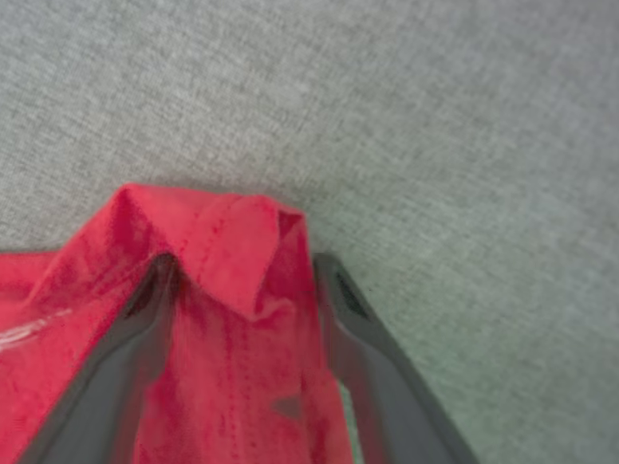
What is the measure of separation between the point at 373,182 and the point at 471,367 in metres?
0.05

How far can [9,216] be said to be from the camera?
71 millimetres

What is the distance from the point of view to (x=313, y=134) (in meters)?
0.08

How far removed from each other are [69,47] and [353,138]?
58mm

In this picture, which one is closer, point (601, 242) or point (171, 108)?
point (171, 108)

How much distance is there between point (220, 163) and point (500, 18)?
0.206 feet

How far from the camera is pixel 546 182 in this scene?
0.09 m

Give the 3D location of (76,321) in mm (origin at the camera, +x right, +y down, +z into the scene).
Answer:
(-53, 20, 81)

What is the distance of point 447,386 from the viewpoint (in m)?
0.10

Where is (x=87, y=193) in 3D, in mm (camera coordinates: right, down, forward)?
(-45, -8, 74)

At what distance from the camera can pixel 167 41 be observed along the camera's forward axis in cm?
7.2

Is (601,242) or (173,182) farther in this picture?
(601,242)

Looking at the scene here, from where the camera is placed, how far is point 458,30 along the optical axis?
0.08 m

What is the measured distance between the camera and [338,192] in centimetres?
8.4

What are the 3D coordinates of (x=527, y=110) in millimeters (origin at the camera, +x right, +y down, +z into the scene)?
(44, -25, 89)

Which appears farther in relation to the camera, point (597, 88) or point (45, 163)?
point (597, 88)

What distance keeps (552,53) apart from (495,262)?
0.04 m

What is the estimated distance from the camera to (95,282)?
0.08 meters

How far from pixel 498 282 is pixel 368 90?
2.00 inches

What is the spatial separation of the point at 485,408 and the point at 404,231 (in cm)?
4.9

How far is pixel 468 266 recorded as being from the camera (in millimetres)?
92
